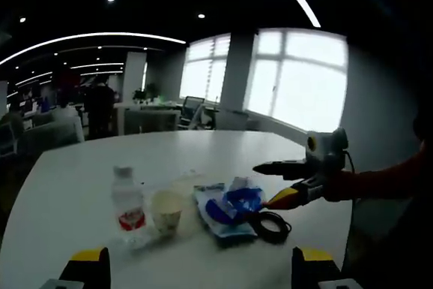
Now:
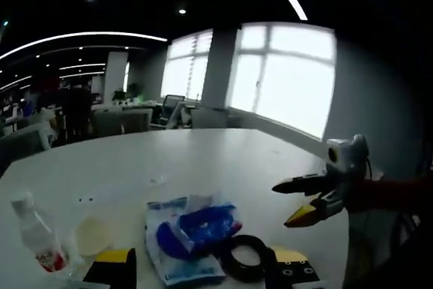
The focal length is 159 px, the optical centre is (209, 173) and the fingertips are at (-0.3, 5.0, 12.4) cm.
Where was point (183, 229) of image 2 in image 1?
[229, 201]
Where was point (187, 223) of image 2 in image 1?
[230, 198]
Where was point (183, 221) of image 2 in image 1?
[228, 196]
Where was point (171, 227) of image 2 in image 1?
[217, 202]
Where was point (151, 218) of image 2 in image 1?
[200, 196]
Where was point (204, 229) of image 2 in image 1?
[242, 203]
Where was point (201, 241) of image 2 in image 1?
[240, 211]
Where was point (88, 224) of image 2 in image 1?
[160, 195]
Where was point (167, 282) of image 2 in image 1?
[221, 235]
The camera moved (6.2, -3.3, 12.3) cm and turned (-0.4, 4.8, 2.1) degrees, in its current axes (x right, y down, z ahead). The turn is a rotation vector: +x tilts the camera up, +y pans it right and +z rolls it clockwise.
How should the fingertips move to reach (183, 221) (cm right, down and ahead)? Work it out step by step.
Same point in image 1: (228, 196)
Lens distortion: small
Without the rotation = (228, 196) rotated by (0.4, -4.8, -2.1) degrees = (215, 194)
Shift in x = 215 - 183 = 32 px
Pixels from centre = 215 - 209 = 6 px
Depth = (focal length * move right - pixels from centre * move ahead) / shift = (159 * 6.2 - 6 * 12.3) / 32 = (985.8 - 73.8) / 32 = 912 / 32 = 28.5 cm
Right of the camera: about -4.9 cm
Down from the camera: about 8.9 cm
From the fingertips = (right, down, depth) - fingertips = (-4.9, 8.9, 28.5) - (-0.3, 5.0, 12.4) = (-4.6, 3.9, 16.1) cm
Between the fingers? no
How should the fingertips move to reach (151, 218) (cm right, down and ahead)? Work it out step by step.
Same point in image 1: (200, 196)
Lens distortion: too large to triangulate
Depth: about 31.9 cm
Right of the camera: about -12.5 cm
Down from the camera: about 9.7 cm
From the fingertips = (right, down, depth) - fingertips = (-12.5, 9.7, 31.9) - (-0.3, 5.0, 12.4) = (-12.2, 4.7, 19.5) cm
Between the fingers? no
